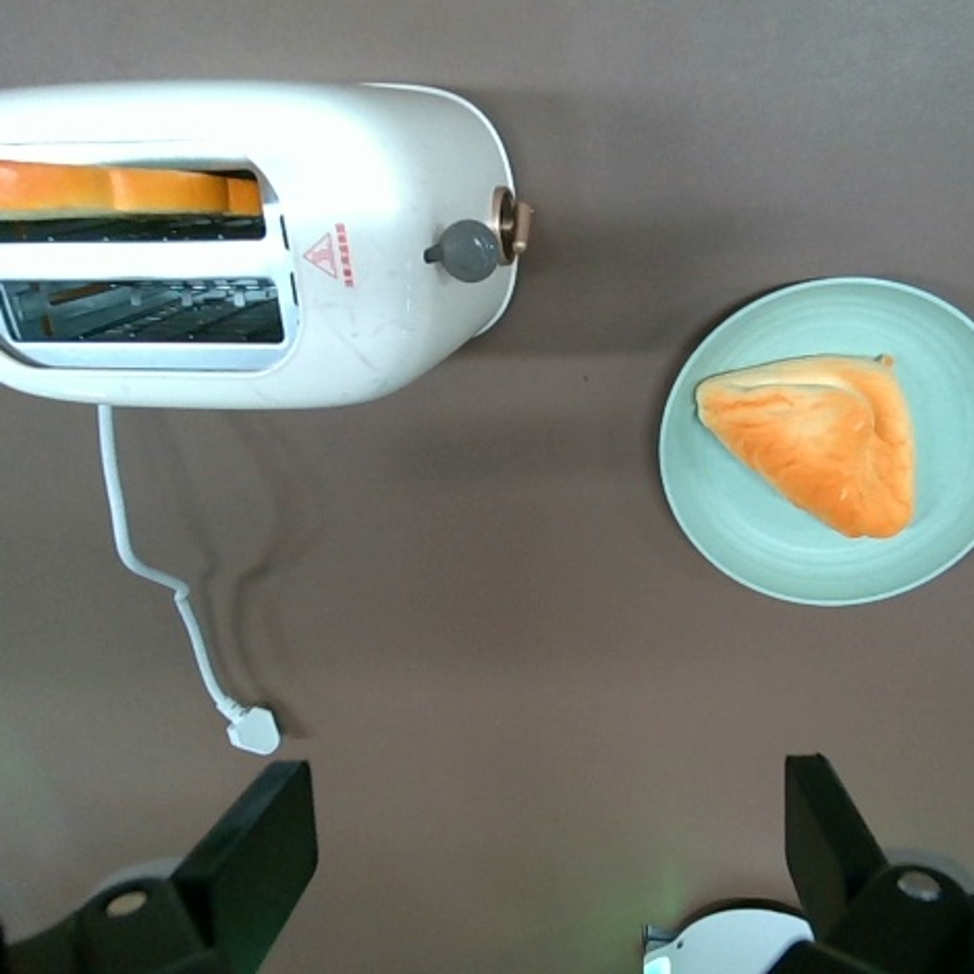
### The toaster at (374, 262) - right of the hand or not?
No.

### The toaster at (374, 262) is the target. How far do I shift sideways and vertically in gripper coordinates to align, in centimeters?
7.9 cm to the left; 11.5 cm up.

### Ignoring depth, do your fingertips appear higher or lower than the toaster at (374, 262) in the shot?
Lower.

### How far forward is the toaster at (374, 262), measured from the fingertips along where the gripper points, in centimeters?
16.5 cm.

